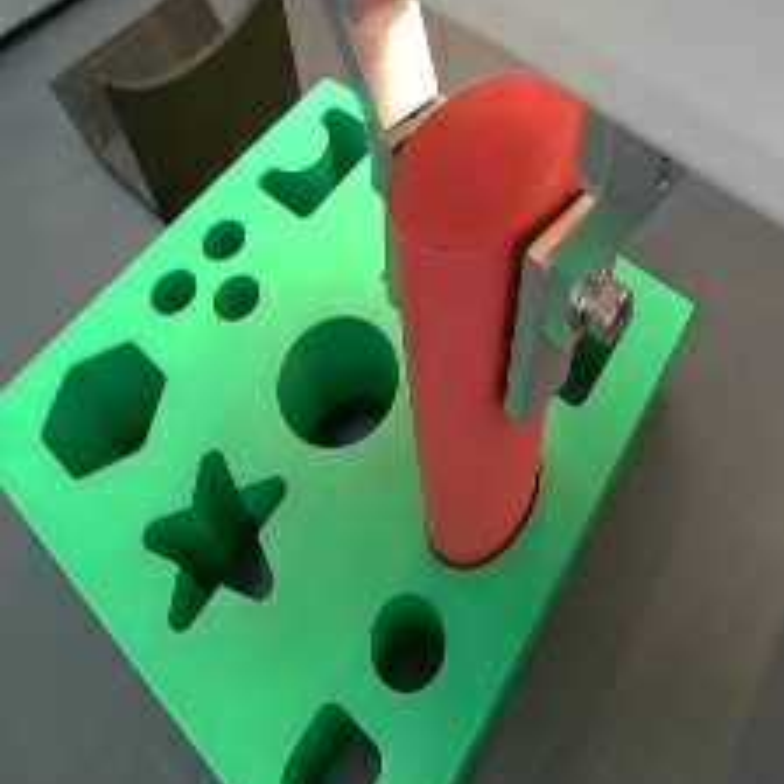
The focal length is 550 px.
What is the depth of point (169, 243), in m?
0.269
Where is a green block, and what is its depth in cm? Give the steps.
Location: (183, 453)
Edges: (68, 329), (539, 617)
Span in the image = √((539 - 68)² + (617 - 329)²) = 552 px
True span ≈ 23.0 cm
Depth = focal length · true span / span in the image = 550 · 23.0 / 552 = 22.9 cm
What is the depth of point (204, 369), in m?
0.238
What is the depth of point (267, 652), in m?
0.189
